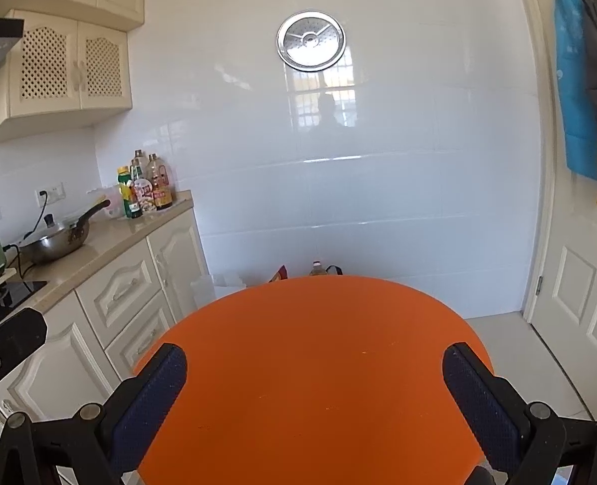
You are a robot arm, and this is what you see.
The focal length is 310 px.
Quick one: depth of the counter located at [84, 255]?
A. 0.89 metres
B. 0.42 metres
A
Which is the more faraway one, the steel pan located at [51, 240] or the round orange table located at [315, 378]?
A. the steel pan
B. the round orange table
A
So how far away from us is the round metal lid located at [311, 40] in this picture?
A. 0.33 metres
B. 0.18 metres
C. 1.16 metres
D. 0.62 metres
C
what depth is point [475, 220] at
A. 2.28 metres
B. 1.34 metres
B
